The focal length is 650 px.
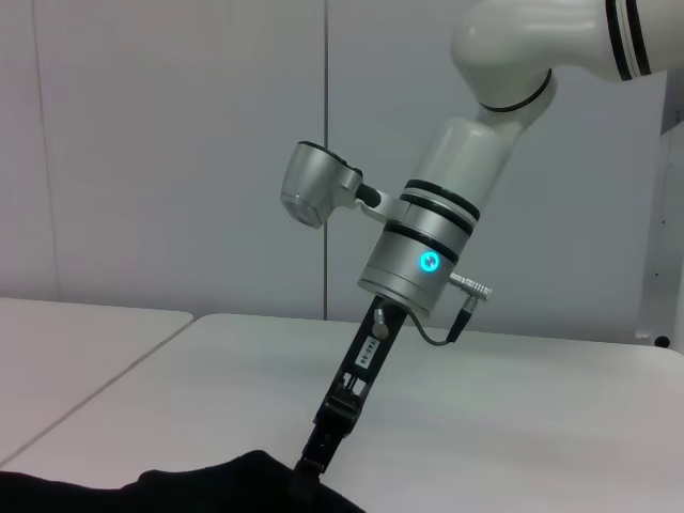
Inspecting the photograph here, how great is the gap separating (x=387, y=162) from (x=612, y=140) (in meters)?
0.25

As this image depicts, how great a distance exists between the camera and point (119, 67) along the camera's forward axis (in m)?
0.82

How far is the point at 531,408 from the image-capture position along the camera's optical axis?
58.8 centimetres

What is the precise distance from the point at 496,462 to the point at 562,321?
34.1 centimetres

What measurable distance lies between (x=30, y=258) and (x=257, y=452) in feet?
1.87

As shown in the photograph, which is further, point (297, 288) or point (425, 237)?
point (297, 288)

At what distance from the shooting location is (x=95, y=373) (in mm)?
657

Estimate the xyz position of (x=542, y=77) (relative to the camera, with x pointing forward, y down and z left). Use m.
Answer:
(0.430, -0.120, -0.136)

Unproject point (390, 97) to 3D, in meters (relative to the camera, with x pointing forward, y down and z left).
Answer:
(0.769, -0.191, -0.066)

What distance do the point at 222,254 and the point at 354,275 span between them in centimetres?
17.6

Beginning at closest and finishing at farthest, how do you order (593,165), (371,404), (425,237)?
(425,237) < (371,404) < (593,165)

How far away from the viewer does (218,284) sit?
86.7 cm

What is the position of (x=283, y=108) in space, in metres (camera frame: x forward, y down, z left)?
(0.795, -0.185, 0.062)

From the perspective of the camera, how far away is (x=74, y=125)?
0.84m

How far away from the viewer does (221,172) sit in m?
0.83

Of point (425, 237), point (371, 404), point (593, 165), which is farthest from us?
point (593, 165)

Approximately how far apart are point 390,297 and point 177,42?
53.4cm

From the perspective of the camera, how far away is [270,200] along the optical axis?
0.83 metres

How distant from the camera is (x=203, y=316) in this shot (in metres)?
0.83

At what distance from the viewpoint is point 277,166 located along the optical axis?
2.672ft

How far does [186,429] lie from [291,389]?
0.11 meters

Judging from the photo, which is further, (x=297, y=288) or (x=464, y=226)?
(x=297, y=288)

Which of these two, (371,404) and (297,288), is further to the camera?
(297,288)
